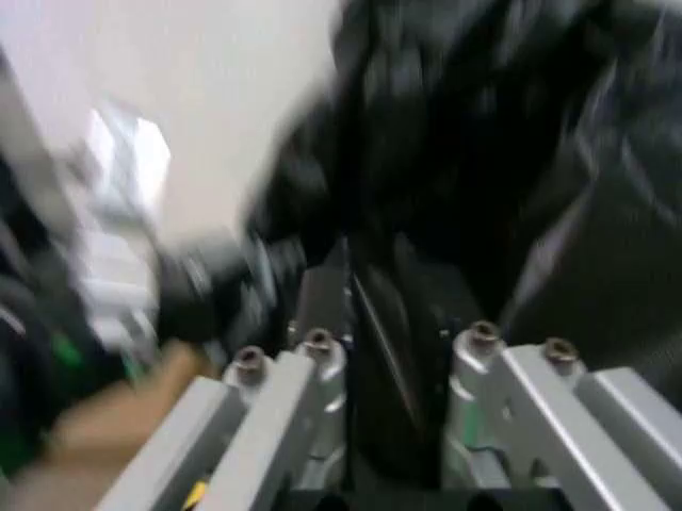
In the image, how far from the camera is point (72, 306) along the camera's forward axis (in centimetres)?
15.1

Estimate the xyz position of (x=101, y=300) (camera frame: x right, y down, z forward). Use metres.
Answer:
(-0.105, 0.014, 0.154)

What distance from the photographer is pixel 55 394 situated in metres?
0.146

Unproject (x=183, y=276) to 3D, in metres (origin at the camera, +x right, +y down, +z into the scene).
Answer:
(-0.080, 0.007, 0.181)

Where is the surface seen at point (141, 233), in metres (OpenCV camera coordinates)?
(-0.098, -0.009, 0.173)

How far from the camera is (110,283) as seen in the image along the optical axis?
0.511ft

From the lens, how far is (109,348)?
15.7 centimetres

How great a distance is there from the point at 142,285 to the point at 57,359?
0.039 m

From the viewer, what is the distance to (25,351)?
140 mm

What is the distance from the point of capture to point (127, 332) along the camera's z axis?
0.160m

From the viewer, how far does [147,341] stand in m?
0.165

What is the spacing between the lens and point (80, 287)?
15.1 cm

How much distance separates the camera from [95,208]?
159 millimetres

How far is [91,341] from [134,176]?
62 millimetres

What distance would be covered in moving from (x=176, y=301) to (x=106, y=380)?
4.0cm
